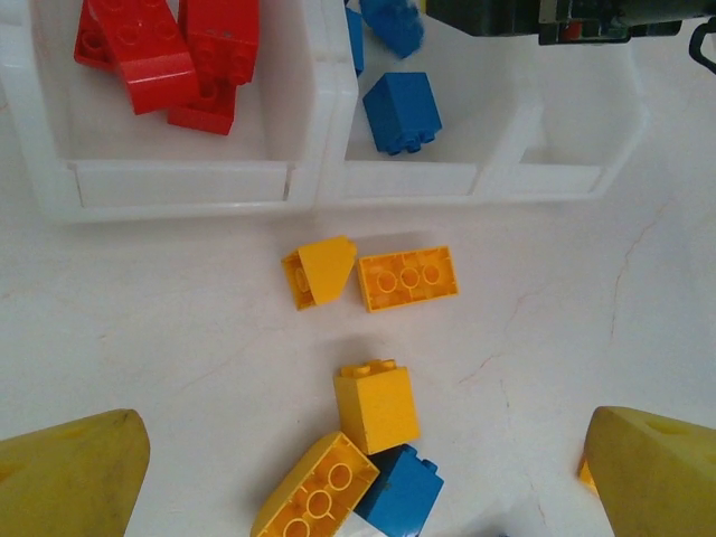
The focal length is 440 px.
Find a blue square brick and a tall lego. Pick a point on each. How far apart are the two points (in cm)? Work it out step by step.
Blue square brick: at (396, 506), depth ≈ 22.2 cm
Tall lego: at (374, 392), depth ≈ 22.8 cm
Difference across the image ≈ 5.8 cm
Depth difference = 22.8 − 22.2 = 0.6 cm
Distance = √(difference across the image² + depth difference²) = √(5.8² + 0.6²) = 5.8 cm
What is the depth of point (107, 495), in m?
0.08
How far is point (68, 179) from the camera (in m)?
0.17
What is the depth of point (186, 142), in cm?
23.8
